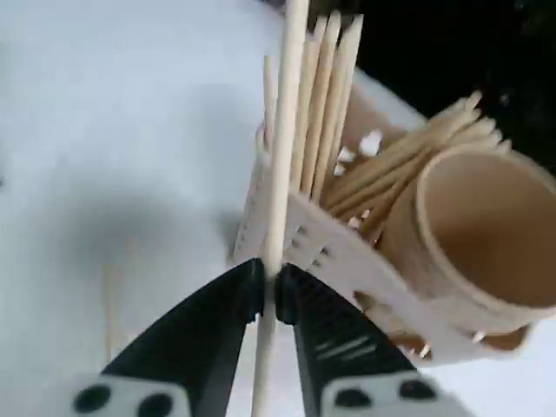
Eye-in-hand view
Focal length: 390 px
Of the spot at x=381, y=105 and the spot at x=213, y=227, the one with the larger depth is the spot at x=381, y=105.
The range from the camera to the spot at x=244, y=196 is 34.3 cm.
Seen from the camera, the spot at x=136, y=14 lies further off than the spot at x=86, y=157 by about 8.4 cm.
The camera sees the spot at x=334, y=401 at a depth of 7.5 cm.
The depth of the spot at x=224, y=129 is 37.0 cm.
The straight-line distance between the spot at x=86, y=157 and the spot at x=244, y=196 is 13.3 cm.
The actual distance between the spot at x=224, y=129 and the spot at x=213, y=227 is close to 10.1 cm.
